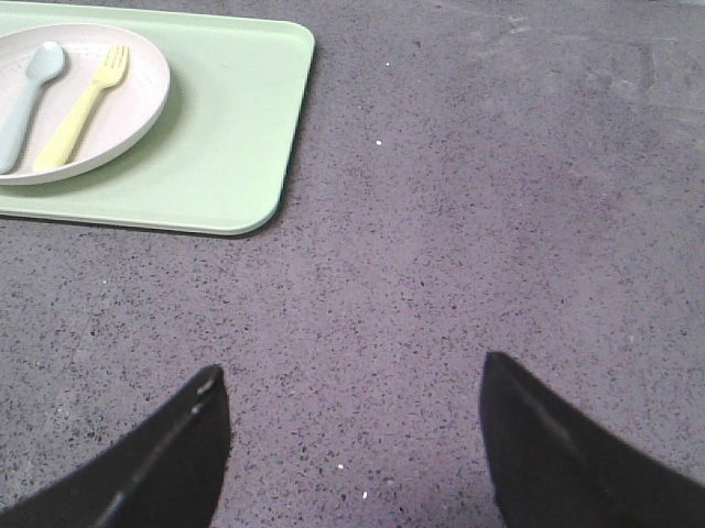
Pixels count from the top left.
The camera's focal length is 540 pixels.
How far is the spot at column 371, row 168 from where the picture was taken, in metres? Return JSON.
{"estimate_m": 0.434}
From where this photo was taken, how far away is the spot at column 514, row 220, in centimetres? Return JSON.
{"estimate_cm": 40.5}
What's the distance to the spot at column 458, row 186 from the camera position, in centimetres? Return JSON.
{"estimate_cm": 42.5}
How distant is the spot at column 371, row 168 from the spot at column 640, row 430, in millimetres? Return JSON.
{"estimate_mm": 255}
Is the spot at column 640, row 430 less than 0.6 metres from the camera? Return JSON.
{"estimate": true}
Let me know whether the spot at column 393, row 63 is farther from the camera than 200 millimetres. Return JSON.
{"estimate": true}
